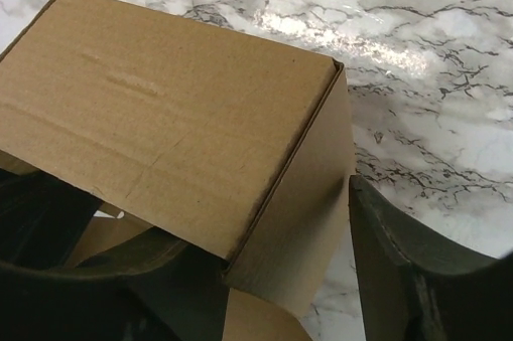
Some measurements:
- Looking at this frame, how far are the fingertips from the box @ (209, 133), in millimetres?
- 53 mm.
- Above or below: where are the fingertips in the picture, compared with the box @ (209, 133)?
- Below.
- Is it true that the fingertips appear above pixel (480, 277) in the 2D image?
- Yes.
